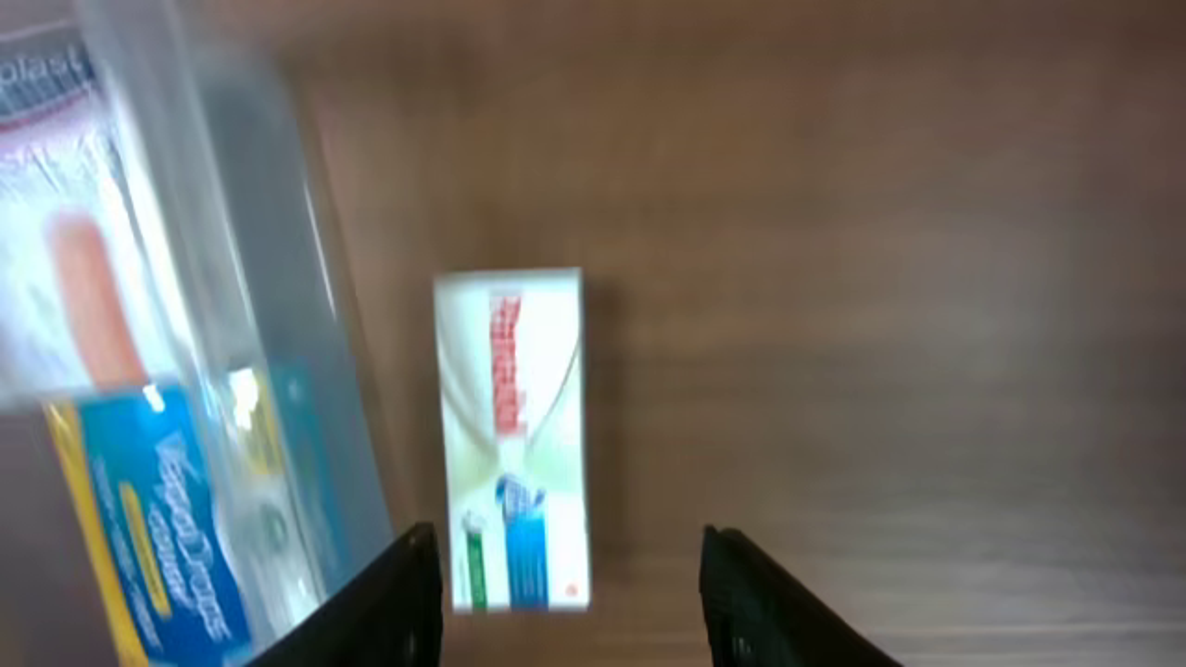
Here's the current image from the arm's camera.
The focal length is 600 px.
Operator: How much length does the white Panadol box @ <508, 314> have in inches? No need to be exact. Leave out the unit.
Robot: 5
Operator: how wide would u say the white Panadol box @ <508, 314> is
In inches, please. No need to be exact. Leave out the unit.
Robot: 2
